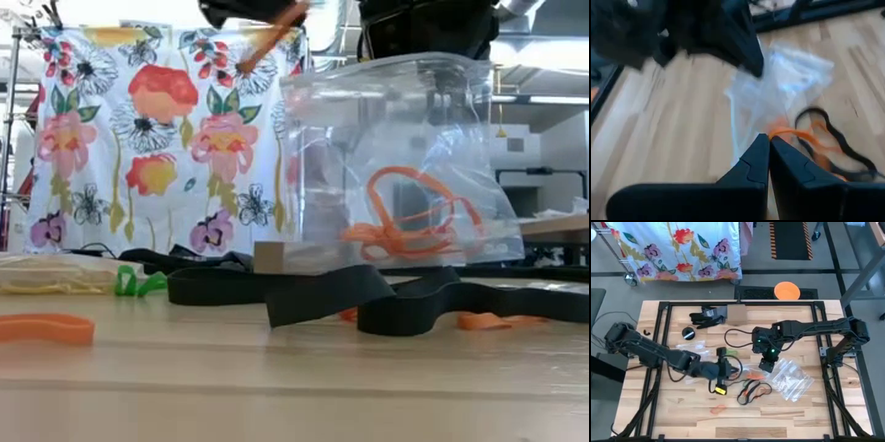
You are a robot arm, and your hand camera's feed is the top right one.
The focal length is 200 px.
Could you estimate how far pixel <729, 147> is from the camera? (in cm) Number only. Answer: 35.0
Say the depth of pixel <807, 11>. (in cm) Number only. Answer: 49.9
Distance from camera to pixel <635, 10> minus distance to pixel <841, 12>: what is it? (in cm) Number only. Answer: -35.3
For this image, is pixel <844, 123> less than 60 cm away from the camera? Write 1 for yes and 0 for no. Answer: 1
